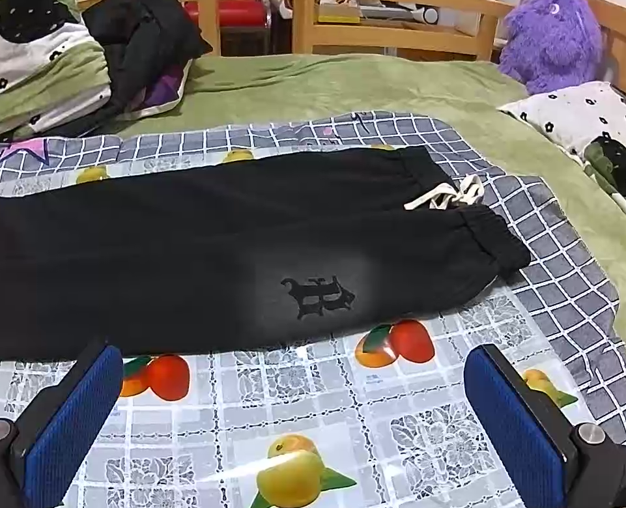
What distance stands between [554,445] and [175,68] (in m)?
0.949

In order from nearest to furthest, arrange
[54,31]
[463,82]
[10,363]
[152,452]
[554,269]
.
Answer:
[152,452], [10,363], [554,269], [54,31], [463,82]

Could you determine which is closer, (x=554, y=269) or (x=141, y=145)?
(x=554, y=269)

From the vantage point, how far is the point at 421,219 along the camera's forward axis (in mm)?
504

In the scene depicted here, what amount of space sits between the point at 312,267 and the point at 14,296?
360 mm

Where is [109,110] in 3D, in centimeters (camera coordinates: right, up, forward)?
(-40.7, 28.5, 69.6)

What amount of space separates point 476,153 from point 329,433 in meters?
0.593

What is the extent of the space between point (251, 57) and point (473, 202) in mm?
818

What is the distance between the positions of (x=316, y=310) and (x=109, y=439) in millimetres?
237

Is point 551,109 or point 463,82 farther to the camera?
point 463,82

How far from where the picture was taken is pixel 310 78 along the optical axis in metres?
0.950

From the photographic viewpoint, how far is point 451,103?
0.933m

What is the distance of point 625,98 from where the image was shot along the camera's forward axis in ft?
2.747

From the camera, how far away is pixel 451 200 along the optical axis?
53.3 centimetres

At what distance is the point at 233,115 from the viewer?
0.783 metres

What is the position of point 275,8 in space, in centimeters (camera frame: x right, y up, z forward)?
(-17.2, 120.5, 171.1)

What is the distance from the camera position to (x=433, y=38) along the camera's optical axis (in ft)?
3.751

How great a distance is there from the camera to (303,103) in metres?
0.846

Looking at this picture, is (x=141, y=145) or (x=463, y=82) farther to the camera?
(x=463, y=82)

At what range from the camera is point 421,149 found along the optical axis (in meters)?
0.630

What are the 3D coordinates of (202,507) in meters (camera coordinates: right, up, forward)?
(-0.084, -0.202, 0.264)

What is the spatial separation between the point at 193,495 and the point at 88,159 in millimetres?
610

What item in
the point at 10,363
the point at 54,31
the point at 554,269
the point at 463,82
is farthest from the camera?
the point at 463,82
